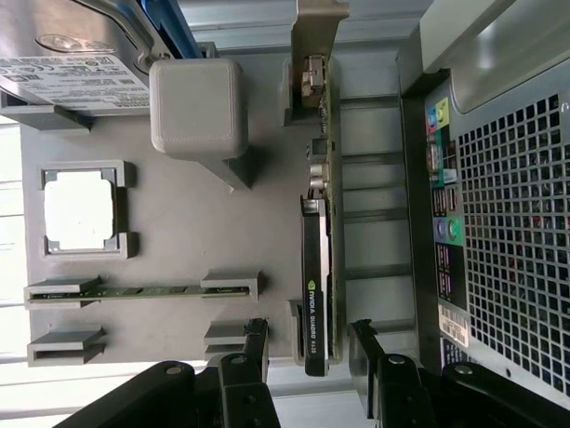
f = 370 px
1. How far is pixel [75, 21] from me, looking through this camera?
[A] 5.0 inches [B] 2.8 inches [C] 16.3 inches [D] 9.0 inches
[A]
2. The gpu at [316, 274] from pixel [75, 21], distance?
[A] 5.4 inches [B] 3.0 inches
[A]
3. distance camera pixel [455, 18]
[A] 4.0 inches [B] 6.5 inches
[B]
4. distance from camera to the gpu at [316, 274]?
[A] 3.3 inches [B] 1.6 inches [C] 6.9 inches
[C]
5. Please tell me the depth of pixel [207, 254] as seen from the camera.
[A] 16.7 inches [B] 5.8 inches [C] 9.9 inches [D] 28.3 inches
[C]
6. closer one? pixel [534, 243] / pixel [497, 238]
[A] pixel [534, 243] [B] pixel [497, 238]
[A]
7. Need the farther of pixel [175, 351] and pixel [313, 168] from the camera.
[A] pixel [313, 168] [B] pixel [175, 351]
[B]
